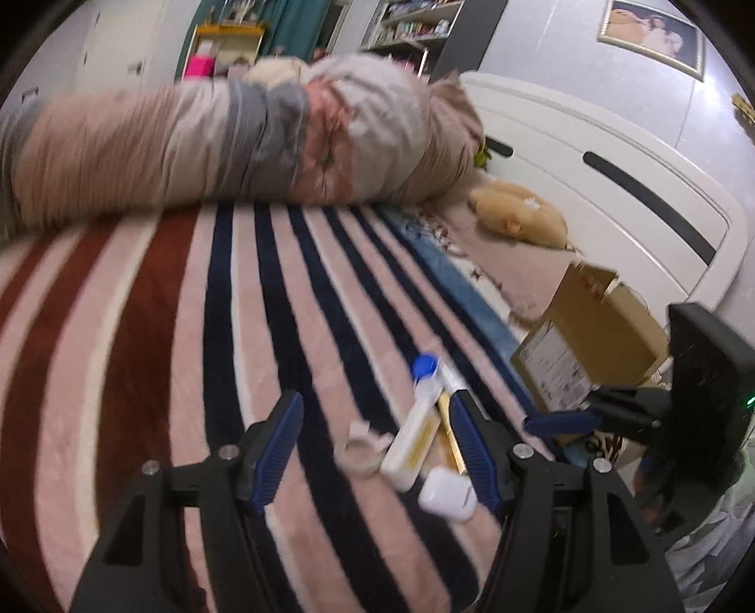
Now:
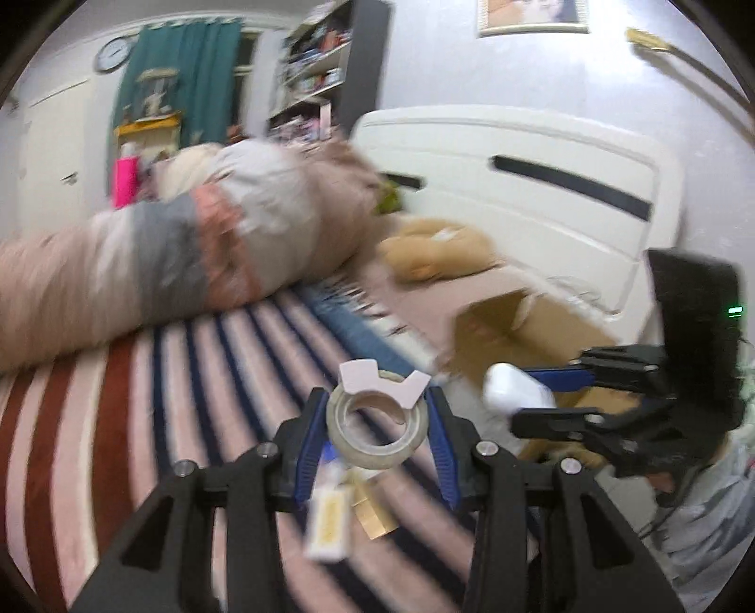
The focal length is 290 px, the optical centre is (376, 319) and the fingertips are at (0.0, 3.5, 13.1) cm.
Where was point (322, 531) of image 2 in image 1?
[409, 445]
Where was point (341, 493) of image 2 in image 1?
[433, 413]
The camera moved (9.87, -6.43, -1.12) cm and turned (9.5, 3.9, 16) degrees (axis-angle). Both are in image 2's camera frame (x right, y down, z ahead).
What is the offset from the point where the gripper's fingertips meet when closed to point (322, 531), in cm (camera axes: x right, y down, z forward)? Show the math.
In image 1: (409, 445)
Lens distortion: too large to triangulate
Estimated depth: about 21.6 cm
Right of the camera: about -5.1 cm
Down from the camera: about 20.0 cm
Offset = (right, down, depth) - fingertips = (-5.1, 20.0, 21.6) - (0.0, 3.5, 13.1) = (-5.1, 16.5, 8.5) cm
Between the fingers? no
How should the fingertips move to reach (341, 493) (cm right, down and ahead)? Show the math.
In image 1: (433, 413)
Lens distortion: too large to triangulate
Estimated depth: about 25.8 cm
Right of the camera: about -3.6 cm
Down from the camera: about 17.9 cm
Offset = (right, down, depth) - fingertips = (-3.6, 17.9, 25.8) - (0.0, 3.5, 13.1) = (-3.6, 14.4, 12.7) cm
Between the fingers? no
